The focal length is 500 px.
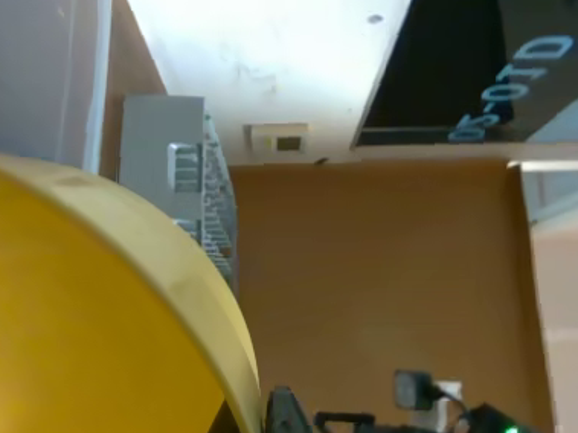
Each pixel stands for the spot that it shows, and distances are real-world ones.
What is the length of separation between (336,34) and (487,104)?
39.0 centimetres

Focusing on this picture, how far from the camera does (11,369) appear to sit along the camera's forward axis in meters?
0.13

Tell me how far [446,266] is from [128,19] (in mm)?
857

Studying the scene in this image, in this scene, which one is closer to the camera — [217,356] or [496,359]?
[217,356]

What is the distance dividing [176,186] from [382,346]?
26.71 inches

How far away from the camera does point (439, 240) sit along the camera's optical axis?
1.18 metres

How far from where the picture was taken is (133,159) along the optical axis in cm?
59.2

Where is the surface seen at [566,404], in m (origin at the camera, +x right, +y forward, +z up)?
(0.692, 1.243, -0.471)

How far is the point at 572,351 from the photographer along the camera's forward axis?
128.3cm

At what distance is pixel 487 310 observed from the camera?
1.14m

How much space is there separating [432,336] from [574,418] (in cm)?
47.3

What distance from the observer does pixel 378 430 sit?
0.48 m

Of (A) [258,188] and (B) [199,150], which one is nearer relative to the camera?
(B) [199,150]

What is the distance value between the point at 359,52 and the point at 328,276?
51.2 centimetres

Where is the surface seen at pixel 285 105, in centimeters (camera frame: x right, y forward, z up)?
(-0.7, 95.5, 21.0)

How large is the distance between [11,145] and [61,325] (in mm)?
269

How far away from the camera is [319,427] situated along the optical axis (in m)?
0.56

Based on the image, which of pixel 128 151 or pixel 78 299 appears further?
pixel 128 151

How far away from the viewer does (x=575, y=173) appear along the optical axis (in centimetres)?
128.2

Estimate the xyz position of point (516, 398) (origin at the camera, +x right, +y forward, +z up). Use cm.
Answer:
(49.8, 109.1, -40.1)

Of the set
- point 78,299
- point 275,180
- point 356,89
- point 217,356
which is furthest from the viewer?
point 275,180

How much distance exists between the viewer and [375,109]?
98.0 cm

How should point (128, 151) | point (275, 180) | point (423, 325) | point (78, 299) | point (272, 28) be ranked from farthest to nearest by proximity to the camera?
1. point (275, 180)
2. point (423, 325)
3. point (272, 28)
4. point (128, 151)
5. point (78, 299)
